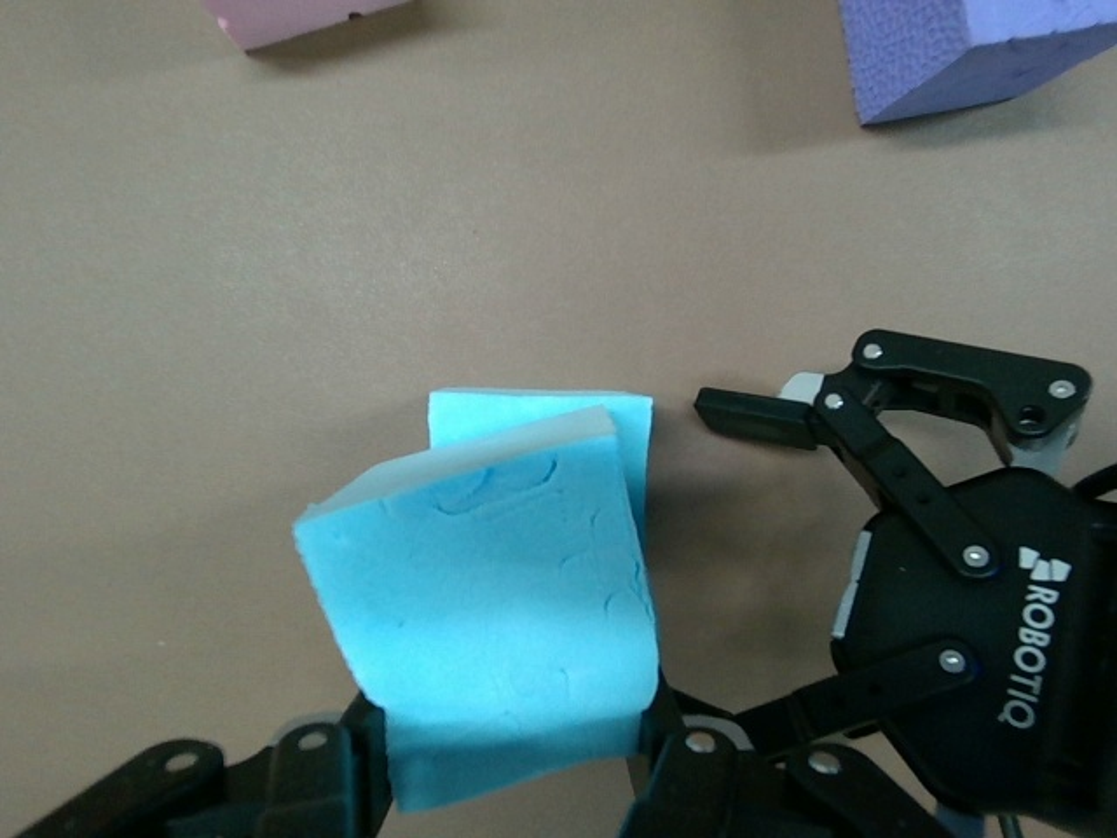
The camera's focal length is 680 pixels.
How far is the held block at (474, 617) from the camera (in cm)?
12.7
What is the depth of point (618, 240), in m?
0.234
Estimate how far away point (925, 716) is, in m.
0.141
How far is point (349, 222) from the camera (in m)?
0.228
